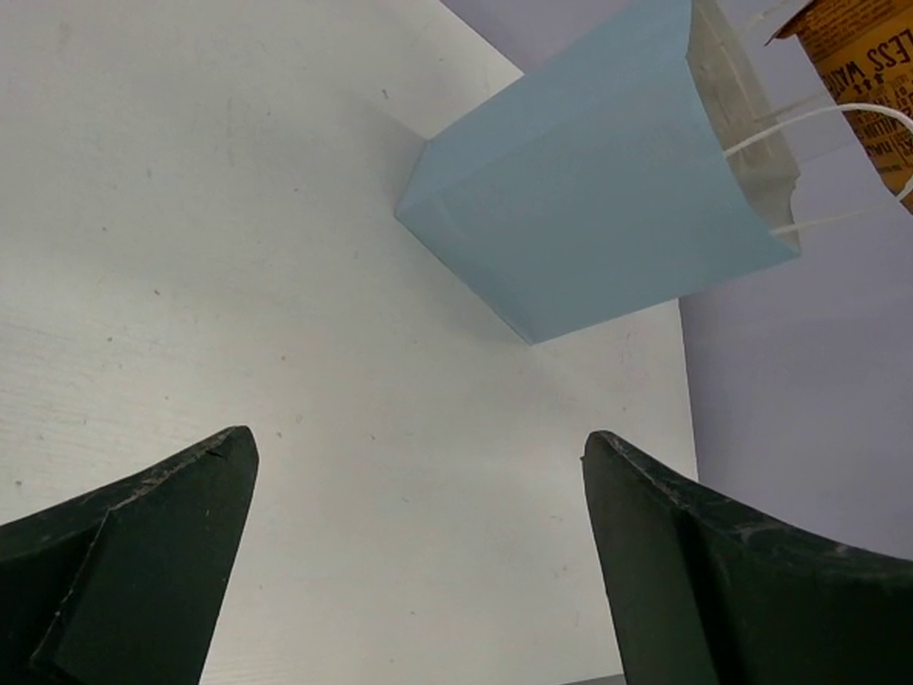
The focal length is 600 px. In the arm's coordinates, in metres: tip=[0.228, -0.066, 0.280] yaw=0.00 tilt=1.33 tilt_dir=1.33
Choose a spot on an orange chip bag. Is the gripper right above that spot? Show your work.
Orange chip bag: pixel (873, 49)
Where the gripper would land: (90, 521)
Error right in the picture ≈ 0.276 m
Error up in the picture ≈ 0.270 m
Picture right, in the arm's axes = (cos(yaw), sin(yaw)) = (cos(0.00), sin(0.00)) = (1.000, 0.000)
Picture up, in the arm's axes = (-sin(yaw), cos(yaw)) = (0.000, 1.000)
Move = error right × picture right + error up × picture up = 0.276 × (1.000, 0.000) + 0.270 × (0.000, 1.000) = (0.276, 0.270) m
Goal = tip + move = (0.228, -0.066) + (0.276, 0.270) = (0.504, 0.204) m
Length of the move = √(0.276² + 0.270²) = 0.386 m
Lined up (within 0.02 m)? 0.386 ≥ 0.02, so no
